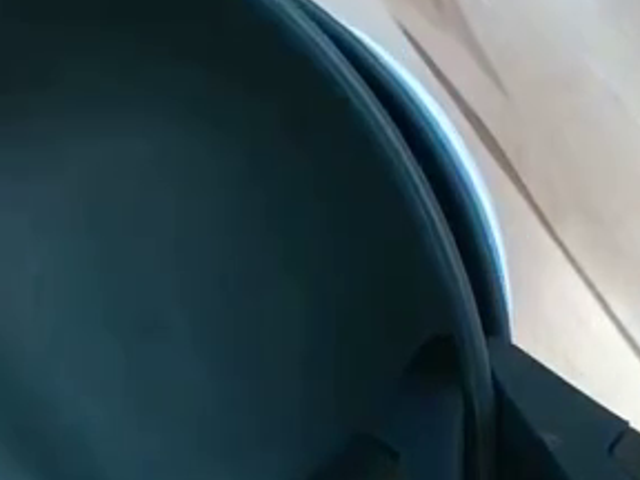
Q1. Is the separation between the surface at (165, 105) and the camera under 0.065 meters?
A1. no

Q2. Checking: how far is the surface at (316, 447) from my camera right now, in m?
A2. ~0.131 meters

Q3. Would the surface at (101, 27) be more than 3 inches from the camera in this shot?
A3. yes

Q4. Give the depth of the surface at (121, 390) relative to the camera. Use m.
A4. ~0.142 meters

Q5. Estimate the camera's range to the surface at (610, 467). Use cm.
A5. ~6.4 centimeters

